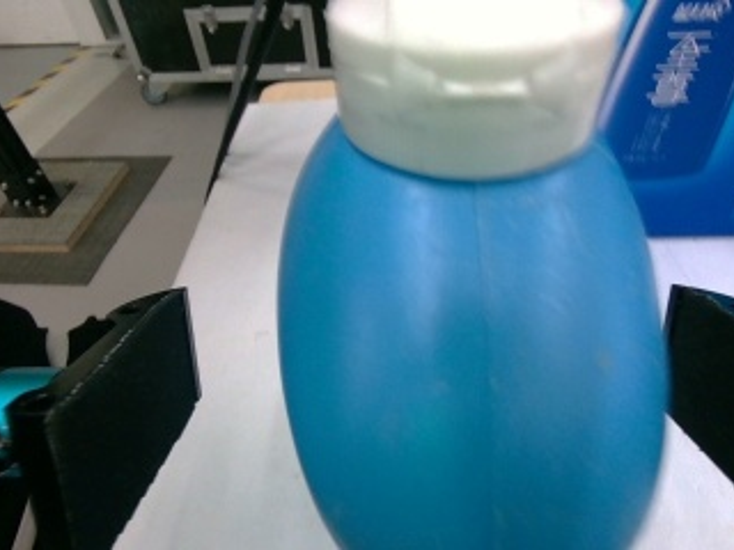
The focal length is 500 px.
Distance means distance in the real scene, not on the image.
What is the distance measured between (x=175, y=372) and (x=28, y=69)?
9.212 feet

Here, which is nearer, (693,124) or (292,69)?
(693,124)

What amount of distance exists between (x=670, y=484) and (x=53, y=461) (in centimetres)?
22.1

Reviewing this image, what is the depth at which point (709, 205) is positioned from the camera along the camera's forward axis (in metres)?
0.28

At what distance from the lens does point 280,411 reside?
0.23m

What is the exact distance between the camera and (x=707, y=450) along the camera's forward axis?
85 millimetres

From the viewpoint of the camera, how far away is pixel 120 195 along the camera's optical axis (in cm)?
158.6

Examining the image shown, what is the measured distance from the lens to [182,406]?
9.2 centimetres

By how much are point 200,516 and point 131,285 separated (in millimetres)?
1212

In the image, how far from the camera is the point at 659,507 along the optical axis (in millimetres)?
192

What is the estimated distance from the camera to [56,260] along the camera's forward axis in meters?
1.38

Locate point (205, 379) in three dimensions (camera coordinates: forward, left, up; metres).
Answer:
(0.250, 0.081, -0.052)

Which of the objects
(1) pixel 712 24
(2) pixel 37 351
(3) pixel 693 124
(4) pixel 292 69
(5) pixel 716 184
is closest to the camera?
(1) pixel 712 24

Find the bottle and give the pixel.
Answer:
(469, 344)

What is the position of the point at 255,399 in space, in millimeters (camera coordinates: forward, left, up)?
(240, 53, -60)

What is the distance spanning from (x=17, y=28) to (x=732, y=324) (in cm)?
304.2

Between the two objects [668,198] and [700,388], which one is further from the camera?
[668,198]

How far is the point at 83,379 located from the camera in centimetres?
6.5
